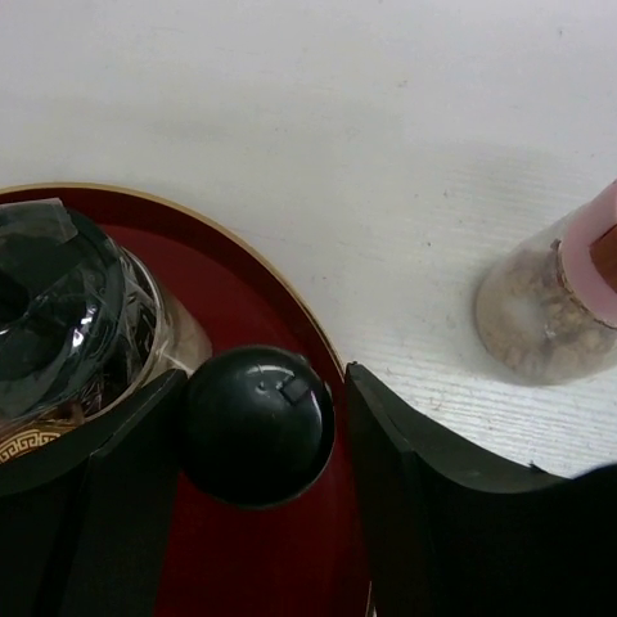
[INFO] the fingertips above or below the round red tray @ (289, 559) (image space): above
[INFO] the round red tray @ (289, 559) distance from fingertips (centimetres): 10.6
